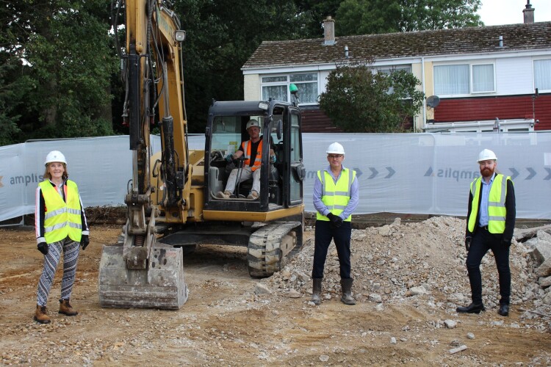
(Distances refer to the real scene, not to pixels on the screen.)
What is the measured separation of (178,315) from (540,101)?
18452 mm

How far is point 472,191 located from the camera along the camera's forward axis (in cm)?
732

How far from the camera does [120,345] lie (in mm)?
5754

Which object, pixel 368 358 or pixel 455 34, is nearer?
pixel 368 358

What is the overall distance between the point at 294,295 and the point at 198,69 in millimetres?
21545

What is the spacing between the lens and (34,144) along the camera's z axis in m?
14.9

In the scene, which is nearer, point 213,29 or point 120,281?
point 120,281

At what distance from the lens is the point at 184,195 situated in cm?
913

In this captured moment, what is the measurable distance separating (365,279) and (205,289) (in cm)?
214

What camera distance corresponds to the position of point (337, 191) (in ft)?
24.4

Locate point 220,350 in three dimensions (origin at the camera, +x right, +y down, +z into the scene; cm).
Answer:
(-50, 153, 576)

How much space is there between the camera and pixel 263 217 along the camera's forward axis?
9047 millimetres

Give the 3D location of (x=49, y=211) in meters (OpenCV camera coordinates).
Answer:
(-2.31, 0.28, 6.45)

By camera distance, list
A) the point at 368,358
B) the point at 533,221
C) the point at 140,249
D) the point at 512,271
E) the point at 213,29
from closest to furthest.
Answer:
the point at 368,358
the point at 140,249
the point at 512,271
the point at 533,221
the point at 213,29

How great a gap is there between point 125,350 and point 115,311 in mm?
1323

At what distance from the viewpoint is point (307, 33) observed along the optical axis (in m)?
30.8

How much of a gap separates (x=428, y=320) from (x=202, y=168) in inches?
173

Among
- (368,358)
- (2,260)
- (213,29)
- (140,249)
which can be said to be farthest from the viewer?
(213,29)

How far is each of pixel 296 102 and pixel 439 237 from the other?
3.13 meters

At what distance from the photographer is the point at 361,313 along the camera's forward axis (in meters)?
7.16

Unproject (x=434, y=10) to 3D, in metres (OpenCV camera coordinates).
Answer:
(7.88, -8.58, 31.19)

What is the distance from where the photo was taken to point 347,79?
18156 mm

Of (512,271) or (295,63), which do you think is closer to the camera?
(512,271)
